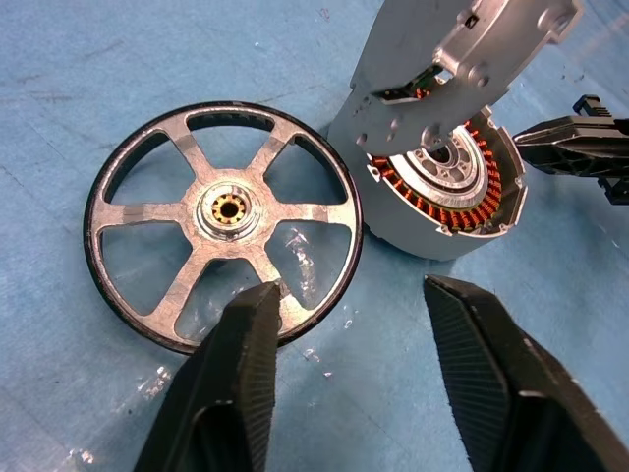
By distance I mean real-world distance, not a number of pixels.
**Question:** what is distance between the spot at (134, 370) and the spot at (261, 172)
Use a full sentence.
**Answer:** The distance separating the spot at (134, 370) and the spot at (261, 172) is roughly 72mm.

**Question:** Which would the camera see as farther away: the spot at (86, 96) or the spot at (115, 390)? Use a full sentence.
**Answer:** Between the spot at (86, 96) and the spot at (115, 390), the more distant from the lens is the spot at (86, 96).

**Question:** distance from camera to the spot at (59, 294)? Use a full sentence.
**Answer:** Along the camera's viewing axis, the spot at (59, 294) is 112mm out.

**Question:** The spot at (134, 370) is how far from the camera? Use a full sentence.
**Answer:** By my estimate, the spot at (134, 370) is 111mm from the camera.

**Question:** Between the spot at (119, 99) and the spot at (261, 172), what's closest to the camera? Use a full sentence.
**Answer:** Looking at the spot at (119, 99) and the spot at (261, 172), the camera sits closer to the spot at (261, 172).

